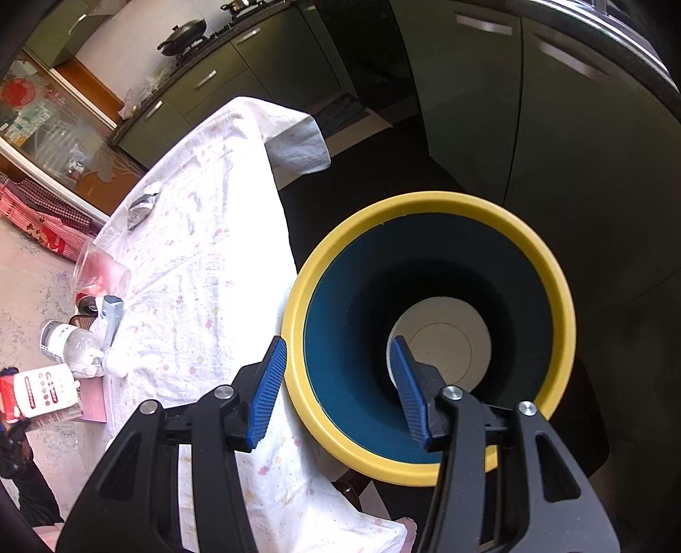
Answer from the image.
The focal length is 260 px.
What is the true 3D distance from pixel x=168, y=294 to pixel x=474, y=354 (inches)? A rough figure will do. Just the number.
14
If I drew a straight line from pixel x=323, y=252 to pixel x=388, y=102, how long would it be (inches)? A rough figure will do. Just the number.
40
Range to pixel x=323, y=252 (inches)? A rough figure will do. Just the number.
9
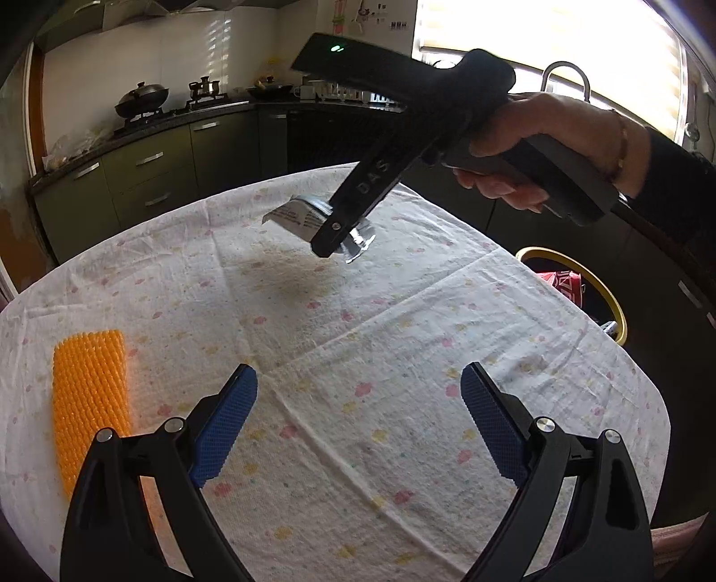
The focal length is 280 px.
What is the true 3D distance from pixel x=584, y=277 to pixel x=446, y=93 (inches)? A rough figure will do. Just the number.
18
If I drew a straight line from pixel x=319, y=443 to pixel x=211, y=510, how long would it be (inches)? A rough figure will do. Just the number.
3
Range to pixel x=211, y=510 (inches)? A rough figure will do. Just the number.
4
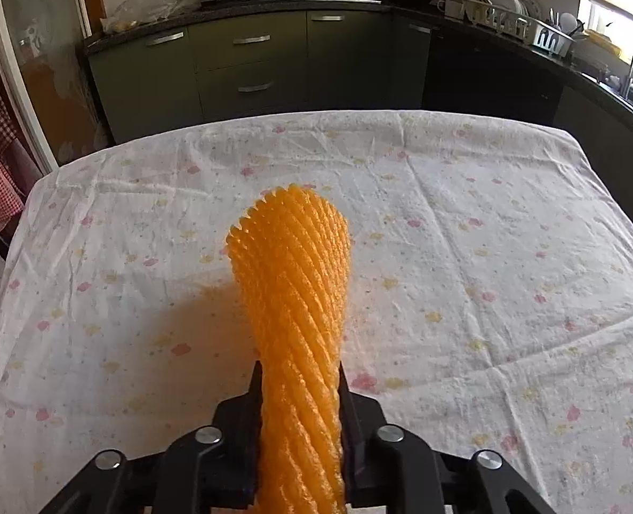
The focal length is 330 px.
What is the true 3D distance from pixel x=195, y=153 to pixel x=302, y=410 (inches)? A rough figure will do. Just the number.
9
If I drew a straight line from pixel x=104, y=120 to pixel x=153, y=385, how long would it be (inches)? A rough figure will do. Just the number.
55
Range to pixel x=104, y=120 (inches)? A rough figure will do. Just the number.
42
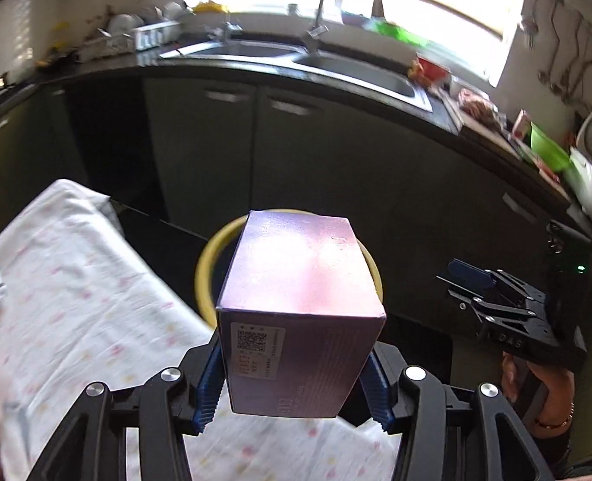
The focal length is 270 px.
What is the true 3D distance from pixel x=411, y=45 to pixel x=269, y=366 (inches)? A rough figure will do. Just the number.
45
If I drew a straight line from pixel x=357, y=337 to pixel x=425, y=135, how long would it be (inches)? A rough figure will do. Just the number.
22
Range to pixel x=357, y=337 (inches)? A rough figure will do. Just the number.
3
